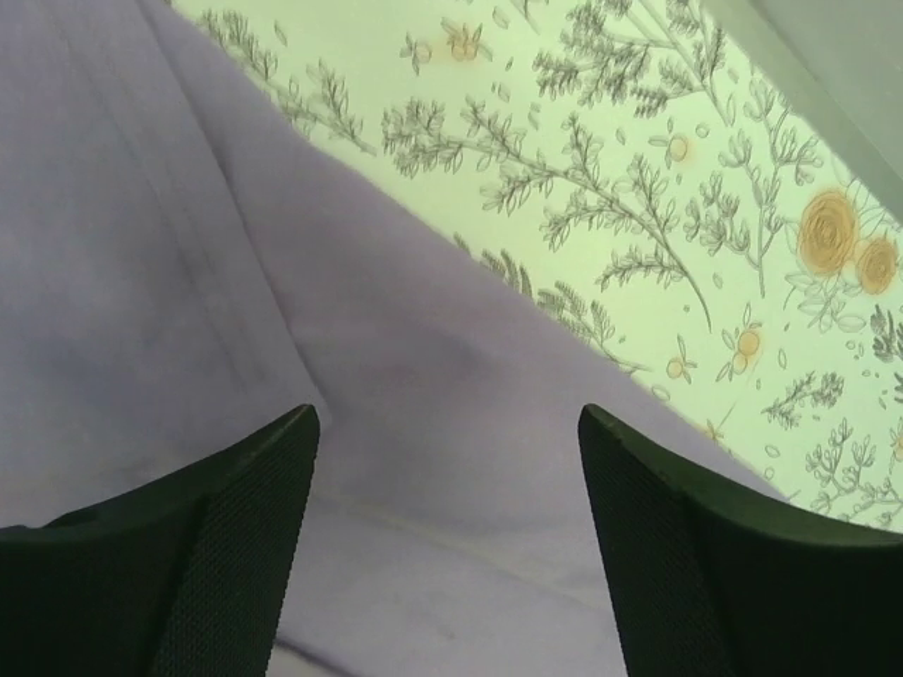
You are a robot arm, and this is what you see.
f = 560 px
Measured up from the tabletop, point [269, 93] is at 0 millimeters.
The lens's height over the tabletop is 180 millimeters.
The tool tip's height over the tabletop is 46 millimeters.
